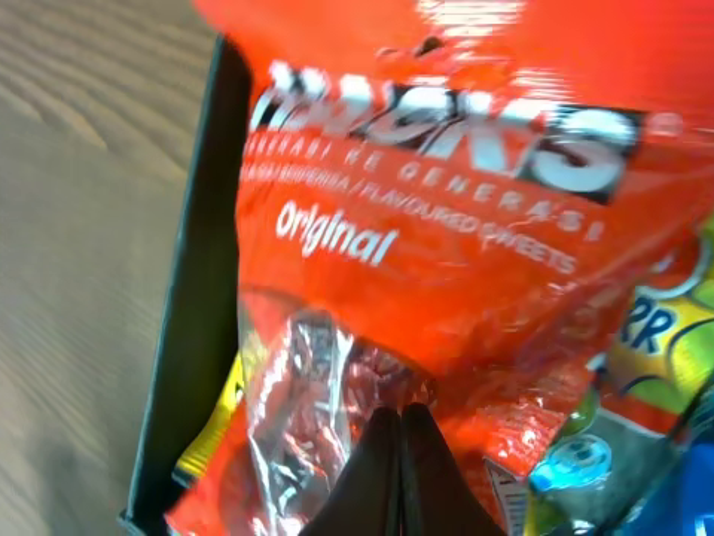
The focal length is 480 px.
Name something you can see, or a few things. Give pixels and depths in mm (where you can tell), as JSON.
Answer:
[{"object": "yellow-green packet", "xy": [708, 298], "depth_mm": 131}, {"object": "red packet", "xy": [441, 177]}]

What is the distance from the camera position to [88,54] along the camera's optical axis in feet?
0.853

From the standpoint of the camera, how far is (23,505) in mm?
352

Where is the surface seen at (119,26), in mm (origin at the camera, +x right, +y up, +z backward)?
(-117, 120, -246)

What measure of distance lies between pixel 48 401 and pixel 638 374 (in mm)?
336

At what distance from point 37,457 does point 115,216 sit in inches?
7.34

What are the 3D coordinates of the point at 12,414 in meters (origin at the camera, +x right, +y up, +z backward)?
(-0.231, -0.099, -0.341)

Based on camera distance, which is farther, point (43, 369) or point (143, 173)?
point (43, 369)

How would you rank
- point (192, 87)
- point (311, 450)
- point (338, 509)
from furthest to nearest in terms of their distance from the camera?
point (192, 87) > point (311, 450) > point (338, 509)

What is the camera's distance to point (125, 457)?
28.8 centimetres

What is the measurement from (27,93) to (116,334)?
0.485 ft

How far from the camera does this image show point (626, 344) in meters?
0.140

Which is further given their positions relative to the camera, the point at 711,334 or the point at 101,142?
the point at 101,142

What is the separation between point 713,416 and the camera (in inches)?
4.73

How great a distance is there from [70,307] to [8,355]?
8.1 cm

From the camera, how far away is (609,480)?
0.148m

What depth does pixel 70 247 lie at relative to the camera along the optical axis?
11.30 inches

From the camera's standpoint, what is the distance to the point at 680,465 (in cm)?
12.6
